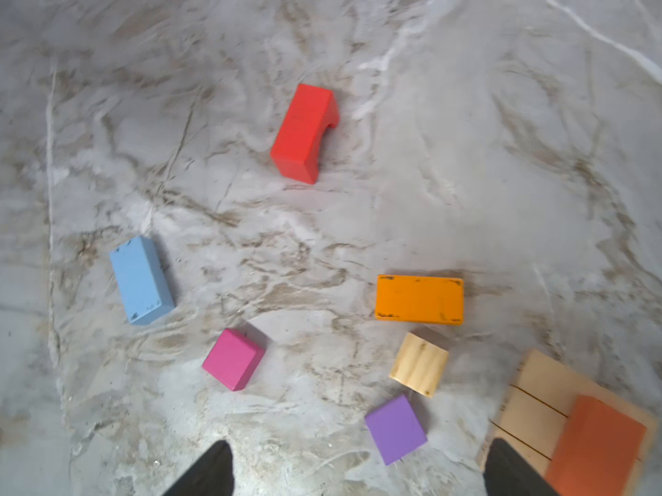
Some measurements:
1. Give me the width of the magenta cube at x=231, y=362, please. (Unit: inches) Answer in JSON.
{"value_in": 1.3}
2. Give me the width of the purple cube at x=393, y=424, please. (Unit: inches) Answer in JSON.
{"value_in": 1.2}
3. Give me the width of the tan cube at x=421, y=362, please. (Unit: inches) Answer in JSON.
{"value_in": 1.2}
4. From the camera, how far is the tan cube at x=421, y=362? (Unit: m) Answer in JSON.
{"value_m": 0.202}
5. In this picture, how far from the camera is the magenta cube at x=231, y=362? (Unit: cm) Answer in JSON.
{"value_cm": 21.7}
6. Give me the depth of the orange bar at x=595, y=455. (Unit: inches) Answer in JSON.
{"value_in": 6.6}
